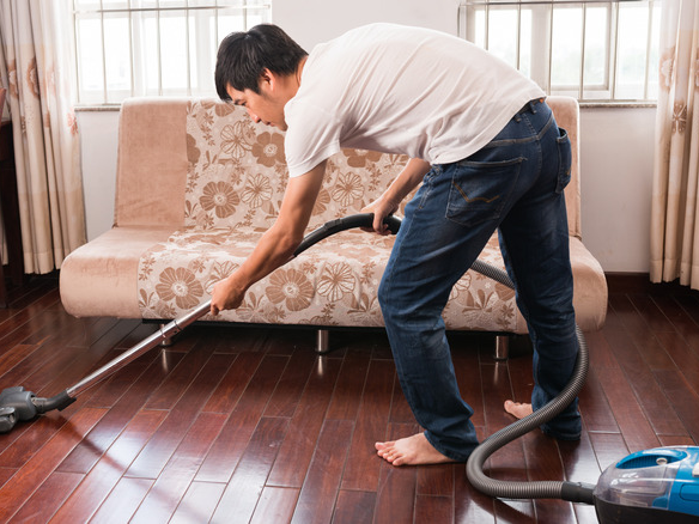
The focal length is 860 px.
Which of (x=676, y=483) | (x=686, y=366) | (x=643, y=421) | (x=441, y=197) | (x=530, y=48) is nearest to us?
(x=676, y=483)

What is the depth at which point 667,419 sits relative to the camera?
231 cm

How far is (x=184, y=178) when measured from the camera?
3.22m

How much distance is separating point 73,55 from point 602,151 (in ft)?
7.26

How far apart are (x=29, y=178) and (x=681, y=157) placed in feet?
8.43

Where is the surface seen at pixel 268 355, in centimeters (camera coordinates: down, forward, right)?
(31, 281, -26)

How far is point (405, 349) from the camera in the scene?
6.14ft

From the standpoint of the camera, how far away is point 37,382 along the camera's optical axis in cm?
258

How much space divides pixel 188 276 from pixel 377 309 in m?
0.61

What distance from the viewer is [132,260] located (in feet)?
9.03

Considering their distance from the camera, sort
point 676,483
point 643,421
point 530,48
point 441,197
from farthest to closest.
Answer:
point 530,48 → point 643,421 → point 441,197 → point 676,483

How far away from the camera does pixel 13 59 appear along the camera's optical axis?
3.42 meters

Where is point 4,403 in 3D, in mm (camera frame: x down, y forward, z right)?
(382, 2275, -930)

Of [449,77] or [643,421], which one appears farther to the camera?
[643,421]

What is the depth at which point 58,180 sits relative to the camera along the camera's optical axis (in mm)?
3513

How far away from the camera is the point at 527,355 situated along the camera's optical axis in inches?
111

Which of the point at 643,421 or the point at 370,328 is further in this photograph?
the point at 370,328

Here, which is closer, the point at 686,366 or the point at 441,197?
the point at 441,197

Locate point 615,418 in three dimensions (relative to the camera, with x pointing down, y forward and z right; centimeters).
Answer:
(42, 233, 71)

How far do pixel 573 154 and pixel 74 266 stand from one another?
1751 millimetres

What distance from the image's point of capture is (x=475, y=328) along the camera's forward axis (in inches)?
106

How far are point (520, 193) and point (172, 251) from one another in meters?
1.38

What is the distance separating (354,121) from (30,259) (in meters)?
2.32
